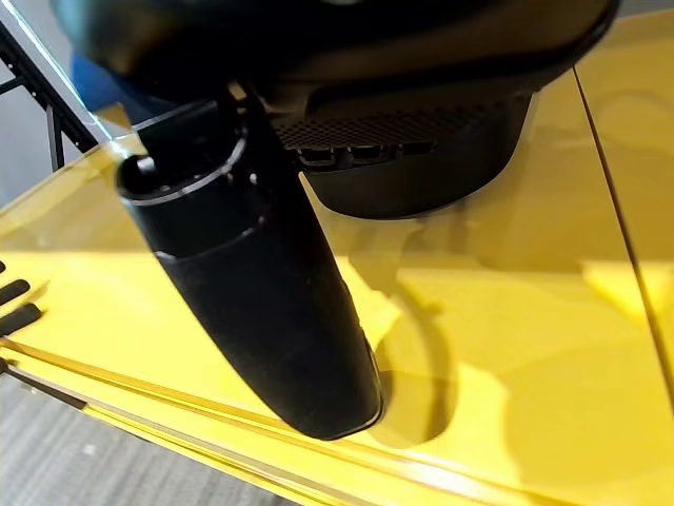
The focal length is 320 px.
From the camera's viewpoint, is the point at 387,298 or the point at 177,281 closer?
the point at 177,281

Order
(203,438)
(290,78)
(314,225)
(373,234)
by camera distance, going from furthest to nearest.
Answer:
(373,234) → (203,438) → (314,225) → (290,78)

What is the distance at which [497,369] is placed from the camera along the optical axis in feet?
0.444

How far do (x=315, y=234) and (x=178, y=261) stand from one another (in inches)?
1.17

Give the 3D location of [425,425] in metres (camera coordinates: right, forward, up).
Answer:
(0.036, 0.128, -0.065)

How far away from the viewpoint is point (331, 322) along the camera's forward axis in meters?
0.080

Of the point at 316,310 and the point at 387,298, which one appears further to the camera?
the point at 387,298

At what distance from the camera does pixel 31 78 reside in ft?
2.292

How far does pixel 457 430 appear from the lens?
12.4 centimetres

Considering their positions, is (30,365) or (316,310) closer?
(316,310)

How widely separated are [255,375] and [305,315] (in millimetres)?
21

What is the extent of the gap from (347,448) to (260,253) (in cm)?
10.5

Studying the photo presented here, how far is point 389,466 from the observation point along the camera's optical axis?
0.408 ft

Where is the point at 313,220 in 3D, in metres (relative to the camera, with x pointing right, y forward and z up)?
(-0.006, 0.076, 0.010)

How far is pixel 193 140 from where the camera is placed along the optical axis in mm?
60

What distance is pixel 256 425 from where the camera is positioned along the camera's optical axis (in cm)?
15.5

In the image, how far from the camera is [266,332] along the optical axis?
7.4 cm

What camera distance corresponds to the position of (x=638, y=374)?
0.121 metres

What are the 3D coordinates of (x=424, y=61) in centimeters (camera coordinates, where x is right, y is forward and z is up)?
(1.1, 4.1, 2.6)

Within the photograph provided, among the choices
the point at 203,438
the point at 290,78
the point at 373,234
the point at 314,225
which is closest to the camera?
the point at 290,78

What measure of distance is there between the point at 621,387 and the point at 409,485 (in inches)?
3.49

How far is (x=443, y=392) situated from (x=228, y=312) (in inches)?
4.10
